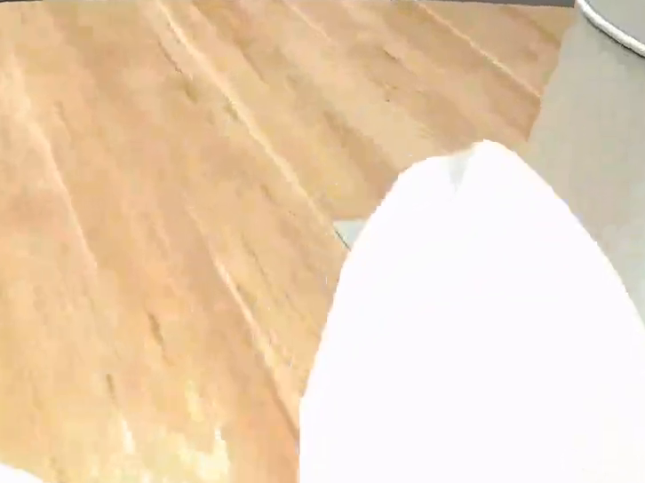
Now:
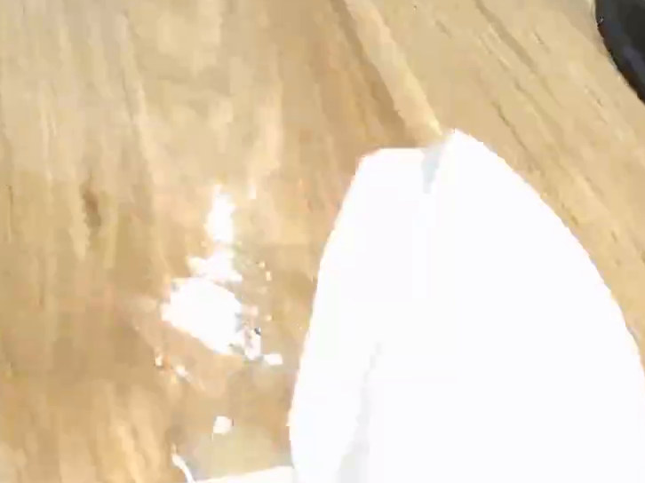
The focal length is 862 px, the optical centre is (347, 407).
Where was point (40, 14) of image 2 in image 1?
[133, 471]
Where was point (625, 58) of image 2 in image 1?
hidden
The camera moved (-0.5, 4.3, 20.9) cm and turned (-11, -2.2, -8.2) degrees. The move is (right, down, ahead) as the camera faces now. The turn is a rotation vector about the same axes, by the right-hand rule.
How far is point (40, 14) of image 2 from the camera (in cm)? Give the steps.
Same point in image 1: (133, 471)
Lens distortion: too large to triangulate
Depth ≈ 23.1 cm
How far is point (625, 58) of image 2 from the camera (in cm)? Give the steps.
Same point in image 1: hidden, so can't triangulate
Depth ≈ 28.5 cm
